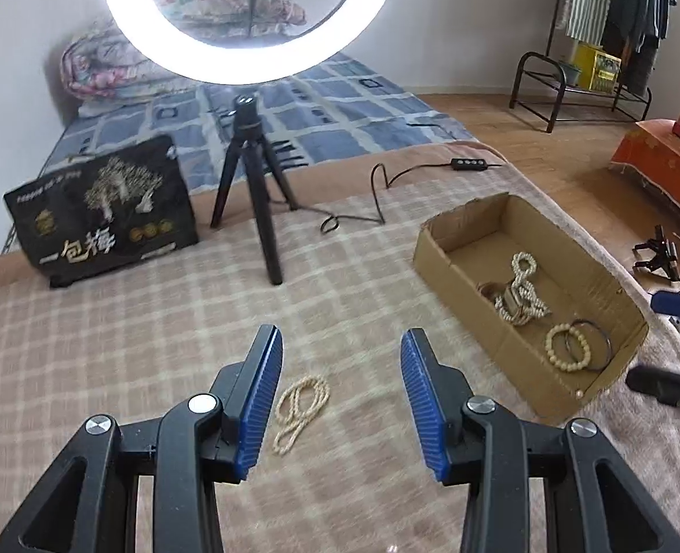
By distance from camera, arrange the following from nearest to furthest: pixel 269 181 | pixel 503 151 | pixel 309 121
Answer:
pixel 269 181 < pixel 309 121 < pixel 503 151

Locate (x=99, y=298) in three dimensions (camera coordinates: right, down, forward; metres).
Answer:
(-0.292, 0.033, 0.365)

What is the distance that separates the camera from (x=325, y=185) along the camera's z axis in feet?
1.738

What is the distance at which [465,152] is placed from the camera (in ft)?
2.059

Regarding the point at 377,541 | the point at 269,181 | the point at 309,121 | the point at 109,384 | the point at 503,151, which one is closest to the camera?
the point at 377,541

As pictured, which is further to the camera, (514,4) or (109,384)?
(514,4)

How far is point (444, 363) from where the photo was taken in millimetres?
335

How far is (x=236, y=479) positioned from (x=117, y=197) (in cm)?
38.9

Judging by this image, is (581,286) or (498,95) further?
(498,95)

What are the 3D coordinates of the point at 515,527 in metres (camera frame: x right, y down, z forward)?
(0.030, 0.044, 0.045)

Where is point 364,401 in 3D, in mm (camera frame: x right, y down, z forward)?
(22, 113, 309)

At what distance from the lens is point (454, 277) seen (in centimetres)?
34.2

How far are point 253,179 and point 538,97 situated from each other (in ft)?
7.812

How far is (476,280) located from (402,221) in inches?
5.33

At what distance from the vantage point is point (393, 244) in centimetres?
44.8

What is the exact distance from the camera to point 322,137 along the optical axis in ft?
2.216

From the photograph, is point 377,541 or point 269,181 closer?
point 377,541

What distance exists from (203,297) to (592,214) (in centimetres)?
132.9

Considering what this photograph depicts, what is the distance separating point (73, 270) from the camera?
1.184 feet

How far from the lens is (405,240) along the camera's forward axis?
0.455 metres

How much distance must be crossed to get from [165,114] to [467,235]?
77.9 cm

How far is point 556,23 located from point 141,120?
1944 mm

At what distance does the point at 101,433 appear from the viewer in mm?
64
